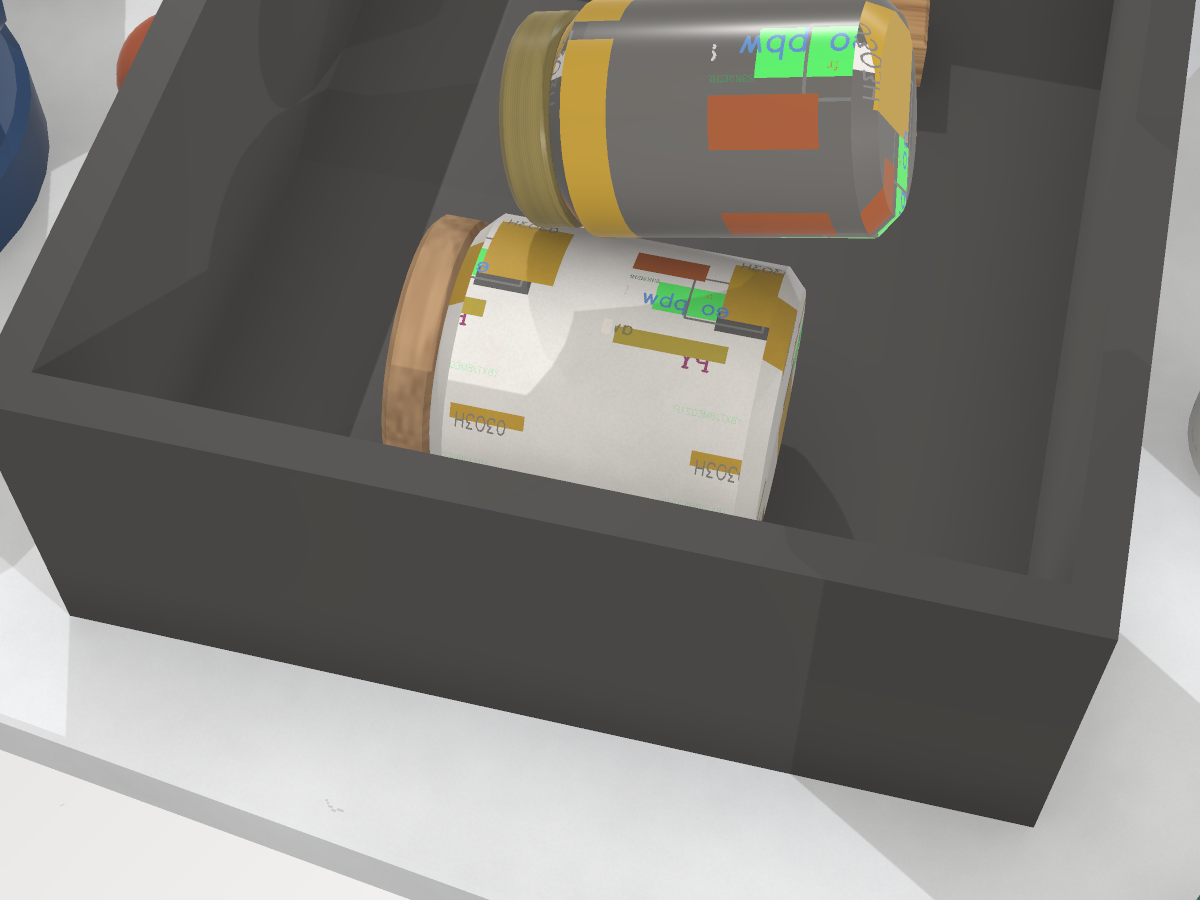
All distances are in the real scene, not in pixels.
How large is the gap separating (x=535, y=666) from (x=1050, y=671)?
0.492ft

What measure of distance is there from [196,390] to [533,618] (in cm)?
17.3

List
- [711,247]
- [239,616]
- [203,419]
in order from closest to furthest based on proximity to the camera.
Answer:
1. [203,419]
2. [239,616]
3. [711,247]

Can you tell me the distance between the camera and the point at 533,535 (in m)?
0.53

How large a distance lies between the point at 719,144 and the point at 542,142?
5.2 centimetres

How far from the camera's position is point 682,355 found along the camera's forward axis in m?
0.58

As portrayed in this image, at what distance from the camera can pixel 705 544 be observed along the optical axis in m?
0.52

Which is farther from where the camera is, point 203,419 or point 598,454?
point 598,454

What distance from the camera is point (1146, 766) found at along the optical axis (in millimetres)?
612

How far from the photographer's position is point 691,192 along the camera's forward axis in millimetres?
569

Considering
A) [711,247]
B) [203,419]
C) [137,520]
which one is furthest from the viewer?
[711,247]

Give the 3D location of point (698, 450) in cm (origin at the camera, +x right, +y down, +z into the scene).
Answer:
(2.8, 0.0, 58.4)

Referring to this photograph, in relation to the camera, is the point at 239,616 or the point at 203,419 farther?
the point at 239,616

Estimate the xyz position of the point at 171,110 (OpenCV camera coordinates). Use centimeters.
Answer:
(-12.6, -10.0, 60.7)

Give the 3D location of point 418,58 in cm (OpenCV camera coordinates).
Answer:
(-6.7, -14.4, 76.1)

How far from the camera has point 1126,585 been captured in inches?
25.38

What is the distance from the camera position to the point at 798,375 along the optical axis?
68.4 centimetres

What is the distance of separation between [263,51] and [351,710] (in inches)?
8.62

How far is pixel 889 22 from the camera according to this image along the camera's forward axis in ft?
1.83

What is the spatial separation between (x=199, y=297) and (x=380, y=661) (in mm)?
137

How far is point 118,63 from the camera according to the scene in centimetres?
72.0

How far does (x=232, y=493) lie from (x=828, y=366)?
0.23 m

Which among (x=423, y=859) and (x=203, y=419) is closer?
(x=203, y=419)
